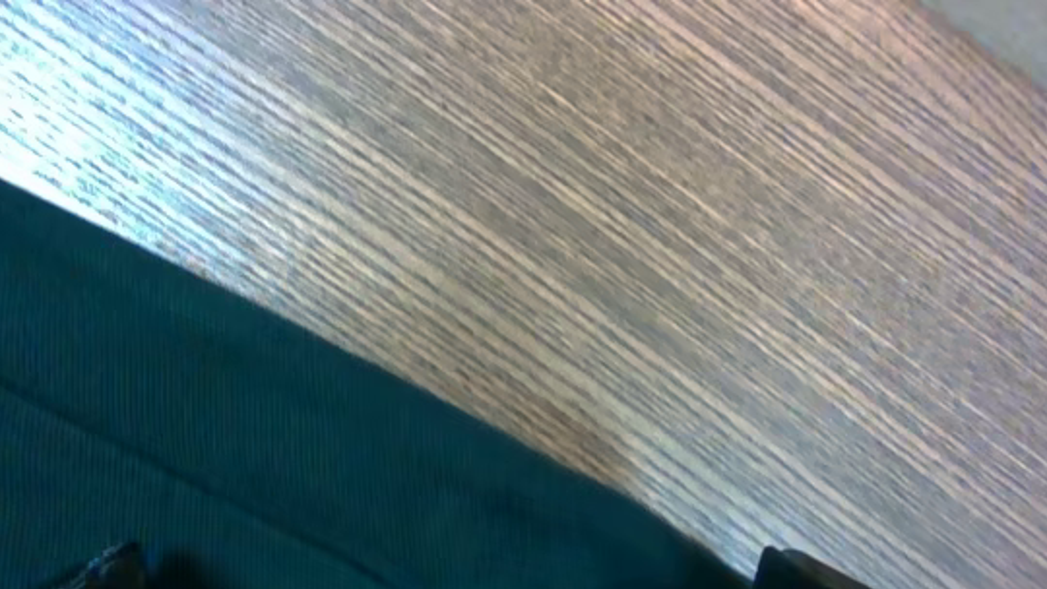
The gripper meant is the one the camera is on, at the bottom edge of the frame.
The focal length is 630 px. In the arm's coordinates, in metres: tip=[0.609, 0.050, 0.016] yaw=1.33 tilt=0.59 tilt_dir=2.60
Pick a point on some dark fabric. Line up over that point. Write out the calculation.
Dark fabric: pixel (95, 407)
Spot straight below the gripper: (444, 551)
Gap right in the picture: about -0.062 m
Gap up in the picture: about 0.026 m
Picture right, in the arm's axes = (cos(yaw), sin(yaw)) = (cos(1.33), sin(1.33)) = (0.238, 0.971)
Picture up, in the arm's axes = (-sin(yaw), cos(yaw)) = (-0.971, 0.238)
Move = gap right * picture right + gap up * picture up = -0.062 * (0.238, 0.971) + 0.026 * (-0.971, 0.238) = (-0.040, -0.054) m
Goal = tip + move = (0.609, 0.050) + (-0.040, -0.054) = (0.569, -0.004) m
Distance to move = sqrt((-0.040)^2 + (-0.054)^2) = 0.067 m
Lined up to begin with (within 0.02 m)? 0.067 >= 0.02, so no
